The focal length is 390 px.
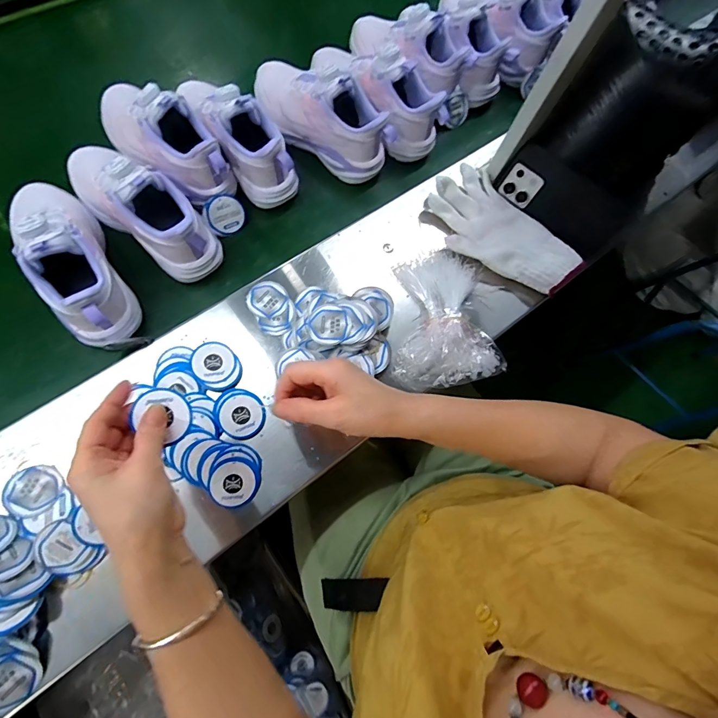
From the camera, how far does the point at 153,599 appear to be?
27.1 cm

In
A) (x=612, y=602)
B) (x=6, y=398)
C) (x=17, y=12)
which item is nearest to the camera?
(x=612, y=602)

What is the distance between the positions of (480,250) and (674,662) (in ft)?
1.432

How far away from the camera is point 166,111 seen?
443mm

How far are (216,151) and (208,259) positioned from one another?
0.123 m

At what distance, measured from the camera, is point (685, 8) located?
835 millimetres

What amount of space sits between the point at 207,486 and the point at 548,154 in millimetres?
572

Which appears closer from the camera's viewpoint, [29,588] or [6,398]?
[29,588]

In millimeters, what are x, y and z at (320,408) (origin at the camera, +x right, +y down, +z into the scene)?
(-33, 42, 329)

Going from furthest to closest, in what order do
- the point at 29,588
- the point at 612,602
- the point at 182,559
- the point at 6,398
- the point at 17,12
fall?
1. the point at 17,12
2. the point at 6,398
3. the point at 29,588
4. the point at 182,559
5. the point at 612,602

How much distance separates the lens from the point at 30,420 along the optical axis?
0.412m

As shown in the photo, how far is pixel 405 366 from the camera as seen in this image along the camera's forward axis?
0.458 m

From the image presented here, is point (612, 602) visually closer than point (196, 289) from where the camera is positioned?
Yes

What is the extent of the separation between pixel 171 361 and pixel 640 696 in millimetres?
458

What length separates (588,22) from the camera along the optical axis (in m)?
0.371

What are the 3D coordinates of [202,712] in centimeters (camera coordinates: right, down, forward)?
(-11.2, 25.2, 27.9)

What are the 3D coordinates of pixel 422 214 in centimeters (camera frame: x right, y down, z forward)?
(9.1, -20.8, 56.3)

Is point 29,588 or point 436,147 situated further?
point 436,147

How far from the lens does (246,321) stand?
46.5 cm

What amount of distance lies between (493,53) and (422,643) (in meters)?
0.719

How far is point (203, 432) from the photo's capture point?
41.5cm

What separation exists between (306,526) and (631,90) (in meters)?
0.659

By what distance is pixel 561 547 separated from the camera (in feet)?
0.895
